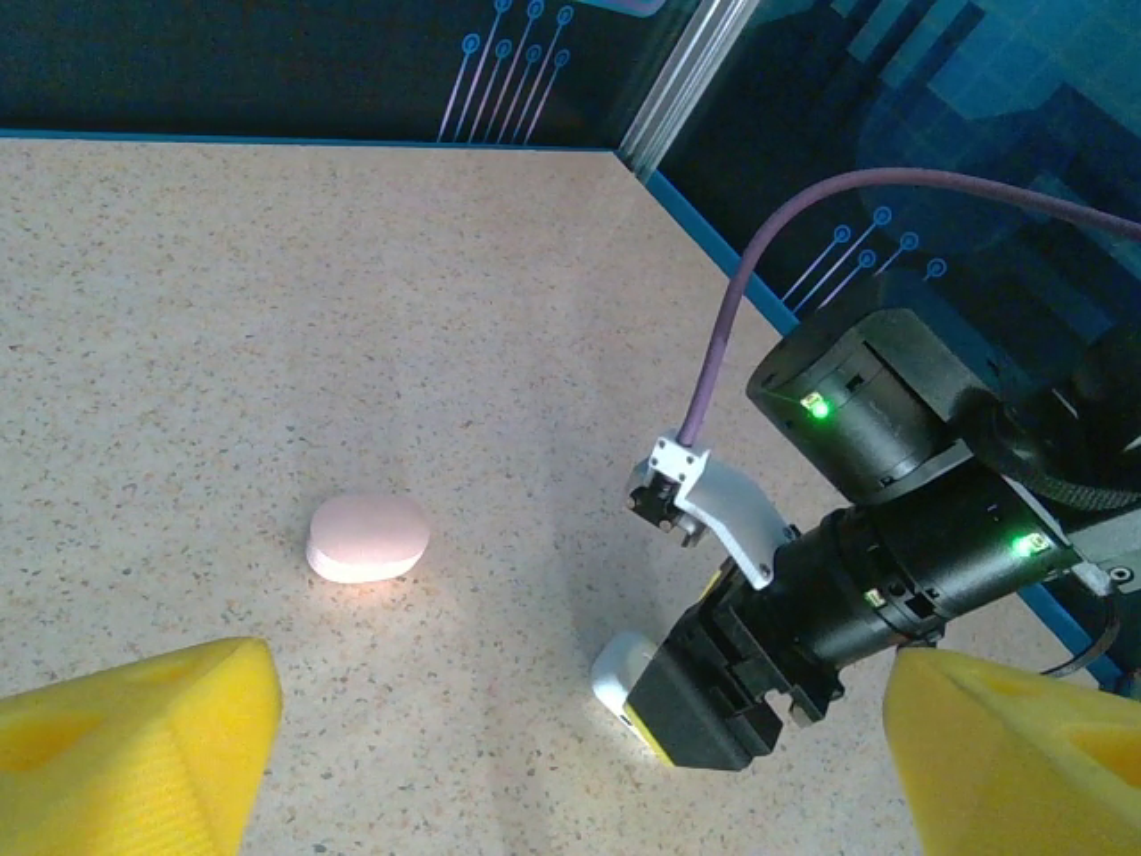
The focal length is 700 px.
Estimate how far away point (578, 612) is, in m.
0.393
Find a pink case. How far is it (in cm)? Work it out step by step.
Position in the image: (369, 537)
Opposite edges: (307, 538), (428, 538)
Span in pixels = 428 − 307 = 121 px
Actual span ≈ 5.8 cm
Depth = focal length × actual span / span in pixels = 700 × 5.8 / 121 = 33.6 cm
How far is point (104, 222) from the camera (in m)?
0.413
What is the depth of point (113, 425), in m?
0.339
